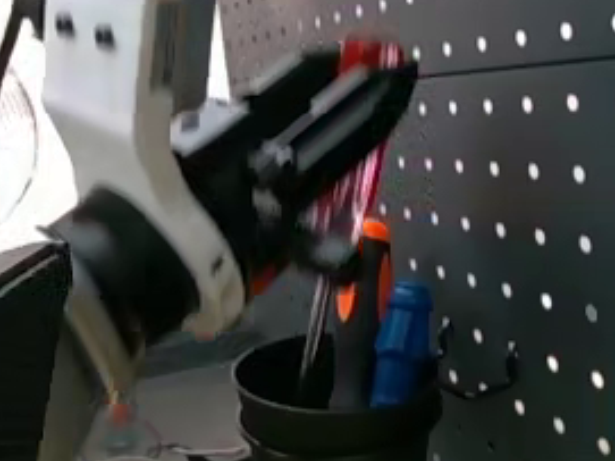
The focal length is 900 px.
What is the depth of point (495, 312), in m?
0.350
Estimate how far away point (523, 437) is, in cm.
34.8
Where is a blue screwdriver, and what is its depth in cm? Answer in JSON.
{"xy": [402, 334], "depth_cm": 34.5}
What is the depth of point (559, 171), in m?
0.298
